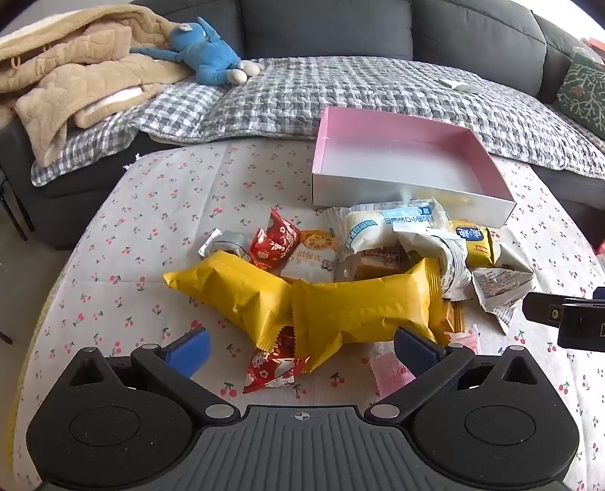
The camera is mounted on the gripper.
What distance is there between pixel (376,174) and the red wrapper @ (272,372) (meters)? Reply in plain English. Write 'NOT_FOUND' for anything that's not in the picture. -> I'd say 0.291 m.
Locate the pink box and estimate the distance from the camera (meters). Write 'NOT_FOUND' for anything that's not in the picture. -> (488,158), 0.329 m
